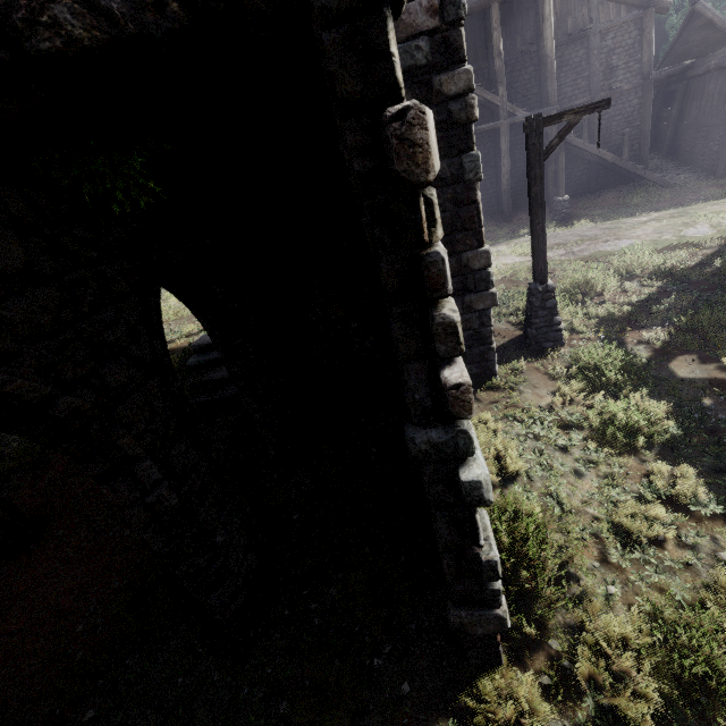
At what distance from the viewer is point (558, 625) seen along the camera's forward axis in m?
4.30

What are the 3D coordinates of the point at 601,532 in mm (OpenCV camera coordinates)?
(3472, 2466, 5277)

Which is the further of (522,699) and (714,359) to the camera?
(714,359)

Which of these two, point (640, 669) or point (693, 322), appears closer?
point (640, 669)

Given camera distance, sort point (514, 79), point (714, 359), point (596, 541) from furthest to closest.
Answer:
point (514, 79) > point (714, 359) > point (596, 541)

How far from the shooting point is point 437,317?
2676mm

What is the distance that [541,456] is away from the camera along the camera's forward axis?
646 cm

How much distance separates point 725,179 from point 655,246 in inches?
379

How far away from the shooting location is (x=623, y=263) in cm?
1270

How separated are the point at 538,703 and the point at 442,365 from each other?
381cm

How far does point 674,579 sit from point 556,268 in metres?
11.4

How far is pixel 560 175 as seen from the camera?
17688 millimetres

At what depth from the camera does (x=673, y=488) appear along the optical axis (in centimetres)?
568

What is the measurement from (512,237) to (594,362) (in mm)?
12093

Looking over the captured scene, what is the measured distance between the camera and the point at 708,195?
16.4 meters

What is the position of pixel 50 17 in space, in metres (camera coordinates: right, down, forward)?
(-1.45, -1.61, 1.69)

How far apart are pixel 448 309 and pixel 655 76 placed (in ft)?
82.8

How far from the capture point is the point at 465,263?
23.0 feet

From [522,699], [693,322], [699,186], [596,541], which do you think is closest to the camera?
[522,699]

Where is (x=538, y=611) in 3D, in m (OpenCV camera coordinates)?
(2.06, 2.93, 4.27)

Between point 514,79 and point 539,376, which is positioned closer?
point 539,376

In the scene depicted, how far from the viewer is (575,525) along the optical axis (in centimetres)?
527

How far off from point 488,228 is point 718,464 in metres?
17.2
